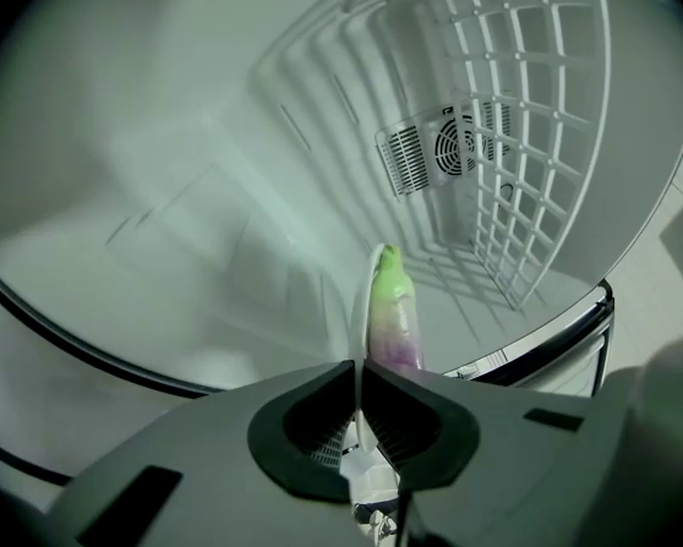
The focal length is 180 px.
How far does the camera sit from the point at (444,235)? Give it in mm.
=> 307 mm
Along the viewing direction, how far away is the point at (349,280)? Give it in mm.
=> 351 mm
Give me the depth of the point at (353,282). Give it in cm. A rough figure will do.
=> 36 cm
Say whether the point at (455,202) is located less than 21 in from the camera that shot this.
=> Yes
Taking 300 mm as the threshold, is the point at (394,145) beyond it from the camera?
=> No
